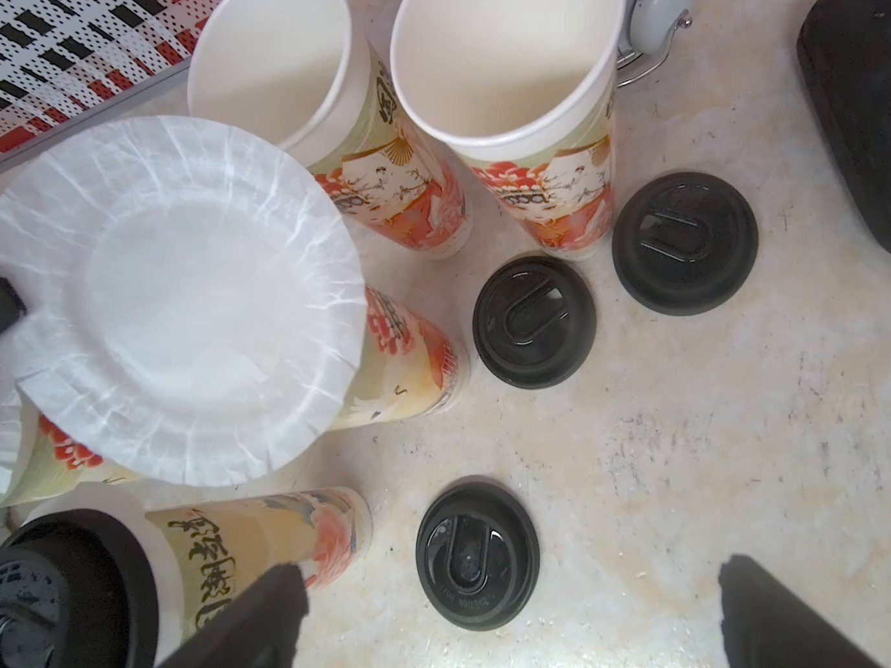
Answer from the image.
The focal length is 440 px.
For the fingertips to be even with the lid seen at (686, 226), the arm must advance 222 mm.
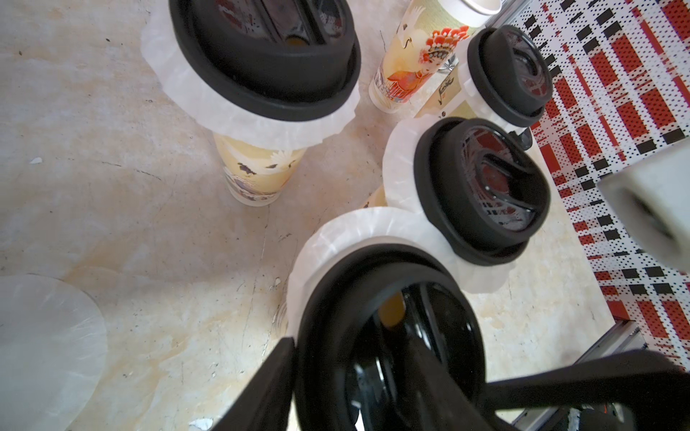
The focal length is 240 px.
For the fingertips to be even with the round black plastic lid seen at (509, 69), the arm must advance 150 mm.
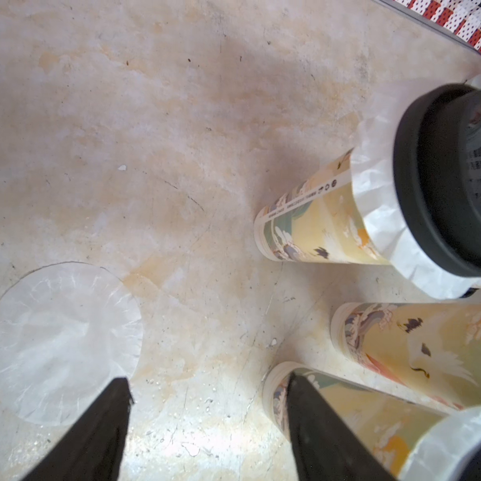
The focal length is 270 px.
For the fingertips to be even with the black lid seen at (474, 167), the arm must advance 50 mm.
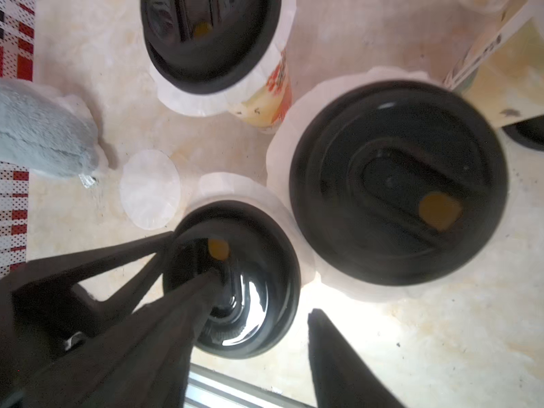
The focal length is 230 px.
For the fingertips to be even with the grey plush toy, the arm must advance 249 mm.
